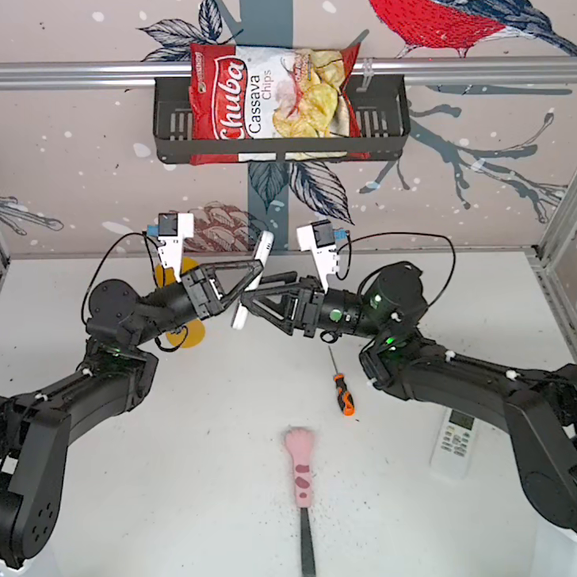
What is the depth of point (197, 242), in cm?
126.9
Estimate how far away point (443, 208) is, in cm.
120.8
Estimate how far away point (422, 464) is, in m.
0.927
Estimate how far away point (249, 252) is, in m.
1.267
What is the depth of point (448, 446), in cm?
93.4
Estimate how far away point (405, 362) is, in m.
0.701
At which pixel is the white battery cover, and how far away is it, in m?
(283, 422), 0.983 m
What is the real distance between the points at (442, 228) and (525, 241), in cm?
20.5
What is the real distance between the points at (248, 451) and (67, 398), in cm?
45.0
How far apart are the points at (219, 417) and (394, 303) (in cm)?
41.7
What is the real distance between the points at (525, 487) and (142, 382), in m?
0.440
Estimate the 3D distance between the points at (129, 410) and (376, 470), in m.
0.438
